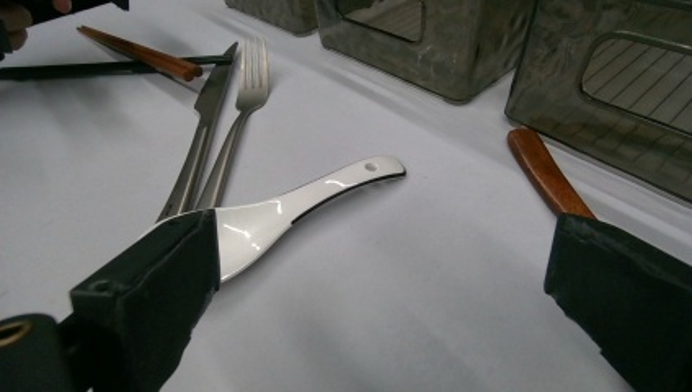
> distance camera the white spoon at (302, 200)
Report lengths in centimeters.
17 centimeters.
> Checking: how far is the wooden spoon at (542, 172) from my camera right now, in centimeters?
17 centimeters.
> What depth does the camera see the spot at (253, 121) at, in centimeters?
24 centimeters.
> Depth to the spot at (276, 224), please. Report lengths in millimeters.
165 millimeters.
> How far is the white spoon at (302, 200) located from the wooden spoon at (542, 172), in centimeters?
12 centimeters.
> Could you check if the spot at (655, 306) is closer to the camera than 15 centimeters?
Yes.
